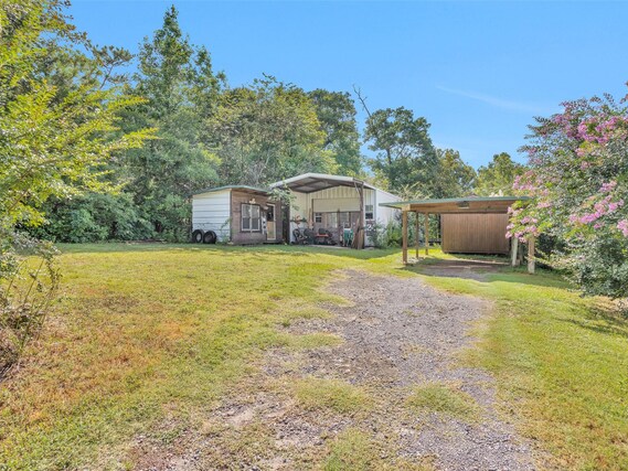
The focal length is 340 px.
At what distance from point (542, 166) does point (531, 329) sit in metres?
3.29

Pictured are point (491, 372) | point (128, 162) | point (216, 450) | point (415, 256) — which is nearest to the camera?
point (216, 450)

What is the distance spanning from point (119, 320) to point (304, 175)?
38.0 feet

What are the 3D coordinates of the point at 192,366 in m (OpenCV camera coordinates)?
(-1.05, 1.14, 2.95)

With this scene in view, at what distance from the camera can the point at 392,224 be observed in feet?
56.0

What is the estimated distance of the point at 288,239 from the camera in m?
16.7

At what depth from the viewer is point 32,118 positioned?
2501 millimetres

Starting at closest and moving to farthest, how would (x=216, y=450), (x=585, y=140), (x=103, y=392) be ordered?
(x=216, y=450) < (x=103, y=392) < (x=585, y=140)

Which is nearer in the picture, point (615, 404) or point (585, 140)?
point (615, 404)

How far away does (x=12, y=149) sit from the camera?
2345mm

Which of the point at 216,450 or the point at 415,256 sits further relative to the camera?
the point at 415,256

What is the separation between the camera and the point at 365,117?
109 feet

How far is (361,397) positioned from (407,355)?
101cm

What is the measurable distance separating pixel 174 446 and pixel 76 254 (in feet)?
23.9

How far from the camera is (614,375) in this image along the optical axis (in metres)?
3.02

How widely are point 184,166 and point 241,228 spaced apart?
14.6 feet

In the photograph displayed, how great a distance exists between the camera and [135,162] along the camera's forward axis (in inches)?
600

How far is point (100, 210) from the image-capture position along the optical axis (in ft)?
42.9

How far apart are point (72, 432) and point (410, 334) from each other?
3.26m

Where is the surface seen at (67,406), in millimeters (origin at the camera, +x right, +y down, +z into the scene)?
(-1676, 1164, 2335)

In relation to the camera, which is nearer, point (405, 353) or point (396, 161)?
point (405, 353)

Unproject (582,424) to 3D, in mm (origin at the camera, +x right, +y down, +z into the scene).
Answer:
(1807, 1270, 2243)

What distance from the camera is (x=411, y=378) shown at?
9.58ft
